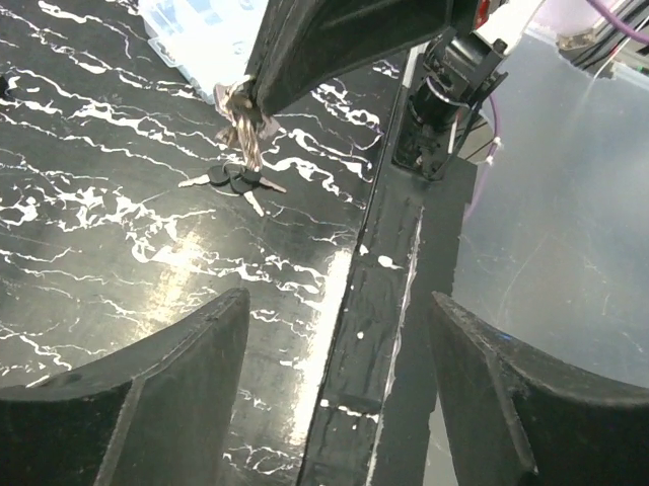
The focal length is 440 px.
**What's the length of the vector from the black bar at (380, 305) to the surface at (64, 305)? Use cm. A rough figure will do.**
31 centimetres

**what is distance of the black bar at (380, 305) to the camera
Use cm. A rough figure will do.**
48 centimetres

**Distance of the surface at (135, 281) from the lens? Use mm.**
423 millimetres

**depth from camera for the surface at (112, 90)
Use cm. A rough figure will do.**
49 centimetres

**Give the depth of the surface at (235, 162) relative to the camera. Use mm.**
493 millimetres

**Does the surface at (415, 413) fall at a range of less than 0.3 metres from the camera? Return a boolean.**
false

